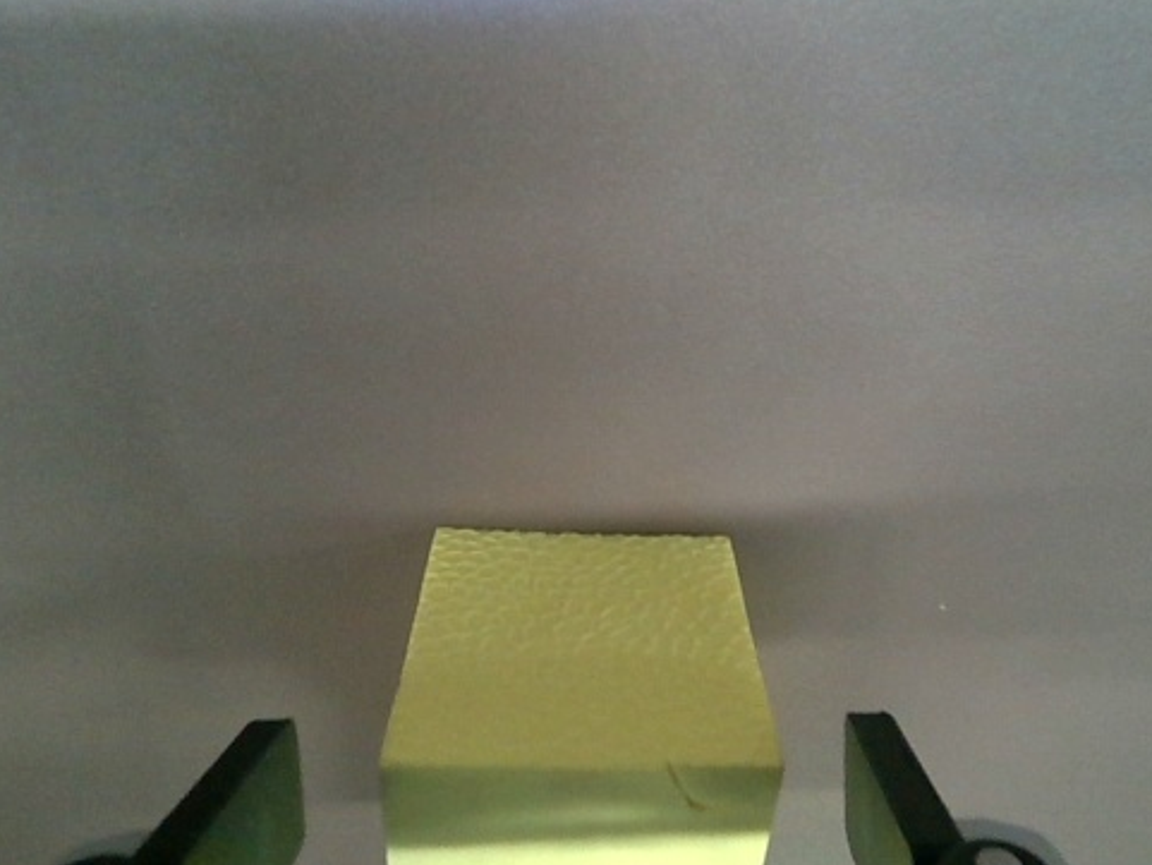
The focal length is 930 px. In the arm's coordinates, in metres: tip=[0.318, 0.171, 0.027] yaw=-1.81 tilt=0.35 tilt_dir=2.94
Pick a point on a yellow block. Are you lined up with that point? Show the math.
Yellow block: at (578, 765)
Spot straight below the gripper: (574, 729)
Gap right in the picture: about 0.003 m
Gap up in the picture: about 0.018 m, ignoring height (the point only appears below the landing spot because of the viewpoint)
Picture right, in the arm's axes = (cos(yaw), sin(yaw)) = (cos(-1.81), sin(-1.81)) = (-0.237, -0.972)
Picture up, in the arm's axes = (-sin(yaw), cos(yaw)) = (0.972, -0.237)
Move = gap right * picture right + gap up * picture up = 0.003 * (-0.237, -0.972) + 0.018 * (0.972, -0.237) = (0.017, -0.007) m
Target = tip + move = (0.318, 0.171) + (0.017, -0.007) = (0.335, 0.164) m
Length of the move = sqrt(0.017^2 + (-0.007)^2) = 0.018 m
Lined up (within 0.02 m)? 0.018 < 0.02, so yes
